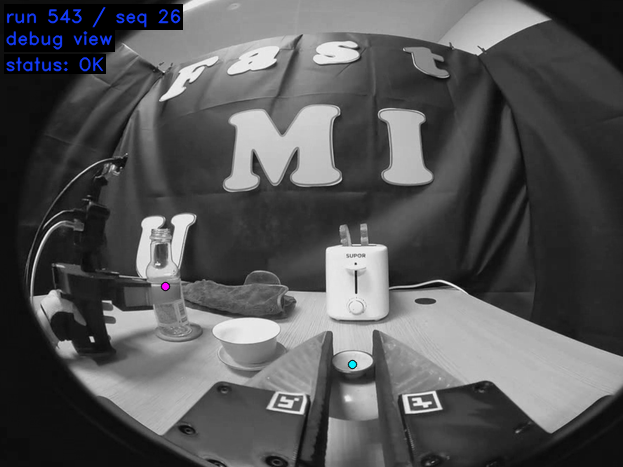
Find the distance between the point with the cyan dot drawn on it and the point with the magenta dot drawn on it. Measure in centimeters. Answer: ~33.4 cm
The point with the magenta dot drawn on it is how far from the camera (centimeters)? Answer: ~30.8 cm
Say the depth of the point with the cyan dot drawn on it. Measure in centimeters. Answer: ~11.2 cm
